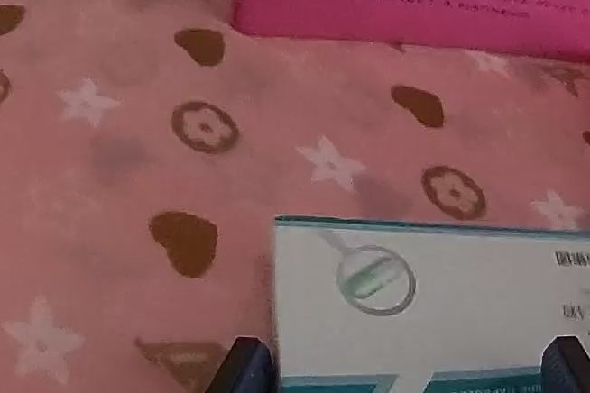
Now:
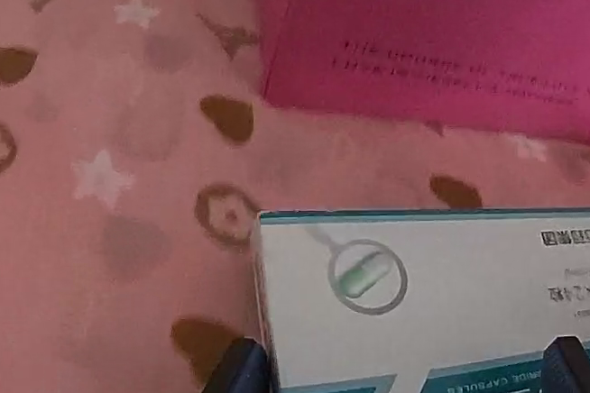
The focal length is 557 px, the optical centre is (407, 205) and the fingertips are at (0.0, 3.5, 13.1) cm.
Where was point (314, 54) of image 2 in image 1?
out of view
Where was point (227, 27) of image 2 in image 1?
out of view
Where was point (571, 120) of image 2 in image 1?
[530, 35]
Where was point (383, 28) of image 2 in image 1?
out of view
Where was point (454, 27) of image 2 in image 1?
out of view
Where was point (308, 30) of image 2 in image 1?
out of view
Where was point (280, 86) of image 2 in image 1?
[246, 14]
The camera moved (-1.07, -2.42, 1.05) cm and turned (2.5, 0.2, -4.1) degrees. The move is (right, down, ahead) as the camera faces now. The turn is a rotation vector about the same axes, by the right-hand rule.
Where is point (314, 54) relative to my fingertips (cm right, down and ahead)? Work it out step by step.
In image 1: out of view, so can't triangulate
Estimated depth ≈ 16.5 cm
Right of the camera ≈ -2.9 cm
Down from the camera ≈ -4.7 cm
Offset = (right, down, depth) - fingertips = (-2.9, -4.7, 16.5) - (0.0, 3.5, 13.1) = (-2.9, -8.2, 3.4) cm
Between the fingers? no
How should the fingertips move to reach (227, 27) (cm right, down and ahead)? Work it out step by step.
In image 1: out of view, so can't triangulate
Estimated depth ≈ 19.2 cm
Right of the camera ≈ -6.7 cm
Down from the camera ≈ -6.6 cm
Offset = (right, down, depth) - fingertips = (-6.7, -6.6, 19.2) - (0.0, 3.5, 13.1) = (-6.7, -10.1, 6.1) cm
Between the fingers? no
